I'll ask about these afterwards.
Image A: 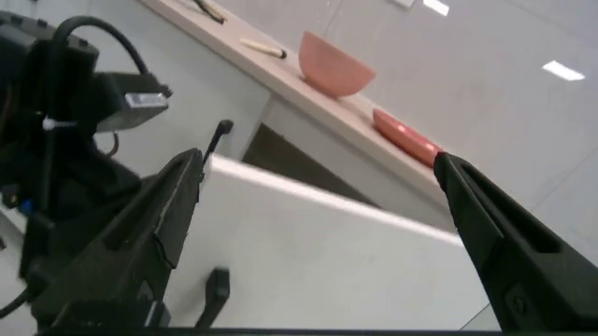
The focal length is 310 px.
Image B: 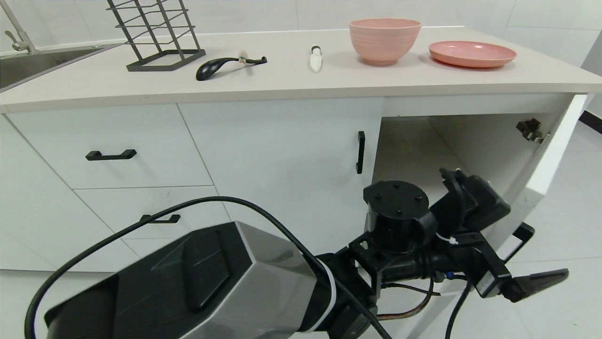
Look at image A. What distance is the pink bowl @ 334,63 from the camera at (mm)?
471 mm.
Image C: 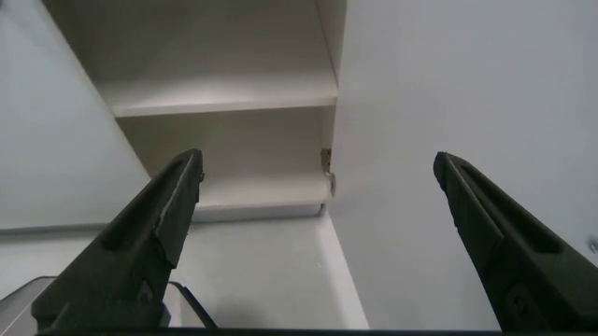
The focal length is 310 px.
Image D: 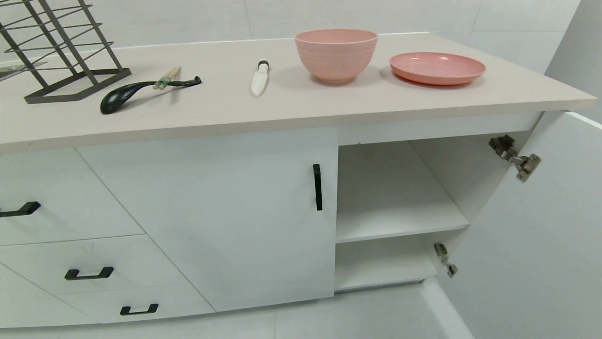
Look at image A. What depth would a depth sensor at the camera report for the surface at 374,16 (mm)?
896 mm.
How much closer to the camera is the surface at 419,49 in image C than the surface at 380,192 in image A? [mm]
140 mm.
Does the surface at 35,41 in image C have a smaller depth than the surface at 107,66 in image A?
Yes.
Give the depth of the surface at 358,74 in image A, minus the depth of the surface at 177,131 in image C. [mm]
-330 mm.
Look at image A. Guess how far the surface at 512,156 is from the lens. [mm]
814 mm.
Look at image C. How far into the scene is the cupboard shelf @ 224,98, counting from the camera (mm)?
488 mm.
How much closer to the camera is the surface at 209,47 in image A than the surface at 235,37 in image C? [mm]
161 mm.
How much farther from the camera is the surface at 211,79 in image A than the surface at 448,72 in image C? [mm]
234 mm.
